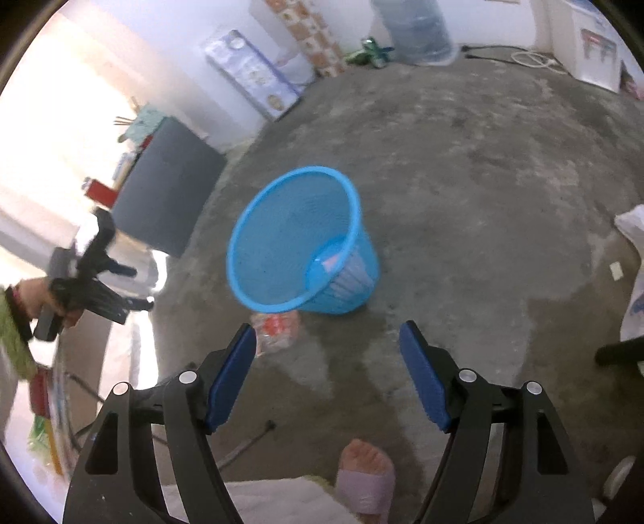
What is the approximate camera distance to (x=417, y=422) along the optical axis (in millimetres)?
338

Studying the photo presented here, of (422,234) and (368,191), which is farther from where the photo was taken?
(368,191)

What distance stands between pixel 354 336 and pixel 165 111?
1194 millimetres

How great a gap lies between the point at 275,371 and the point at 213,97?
1.076 meters

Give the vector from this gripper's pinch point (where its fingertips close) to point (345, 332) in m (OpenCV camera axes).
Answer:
(0.031, 0.097, 0.331)

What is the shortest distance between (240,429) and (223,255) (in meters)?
0.519

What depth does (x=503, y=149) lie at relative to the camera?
43.4cm

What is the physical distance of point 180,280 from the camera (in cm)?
82.5

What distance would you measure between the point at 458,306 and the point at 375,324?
155mm

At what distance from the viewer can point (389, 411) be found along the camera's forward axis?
1.204 ft

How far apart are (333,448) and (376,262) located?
0.372 metres

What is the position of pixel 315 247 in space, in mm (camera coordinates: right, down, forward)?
(-28, -33, 505)

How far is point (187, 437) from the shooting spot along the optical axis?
45 mm

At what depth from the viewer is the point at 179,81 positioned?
2.266 ft

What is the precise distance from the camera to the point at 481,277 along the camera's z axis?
0.380 metres

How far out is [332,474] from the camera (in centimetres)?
34.9

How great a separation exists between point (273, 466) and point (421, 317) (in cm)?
45.8

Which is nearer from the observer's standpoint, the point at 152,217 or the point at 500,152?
the point at 500,152

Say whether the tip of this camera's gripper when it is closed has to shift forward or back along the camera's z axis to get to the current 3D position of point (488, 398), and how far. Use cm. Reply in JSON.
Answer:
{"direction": "back", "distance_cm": 7.0}

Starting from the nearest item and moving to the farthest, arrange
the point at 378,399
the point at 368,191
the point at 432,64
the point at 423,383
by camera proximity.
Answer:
the point at 423,383, the point at 378,399, the point at 368,191, the point at 432,64

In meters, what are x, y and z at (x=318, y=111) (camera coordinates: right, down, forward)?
(-0.043, -0.593, 0.834)

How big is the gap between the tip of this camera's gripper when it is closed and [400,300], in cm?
33.4

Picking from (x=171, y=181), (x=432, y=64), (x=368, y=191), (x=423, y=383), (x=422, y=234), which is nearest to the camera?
(x=423, y=383)

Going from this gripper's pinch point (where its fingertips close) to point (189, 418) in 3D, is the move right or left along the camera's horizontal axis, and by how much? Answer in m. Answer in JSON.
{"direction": "left", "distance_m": 0.041}

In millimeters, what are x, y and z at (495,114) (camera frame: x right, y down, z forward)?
(462, -412, 473)

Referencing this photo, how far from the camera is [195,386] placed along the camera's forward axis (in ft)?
0.217

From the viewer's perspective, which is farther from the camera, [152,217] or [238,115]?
[238,115]
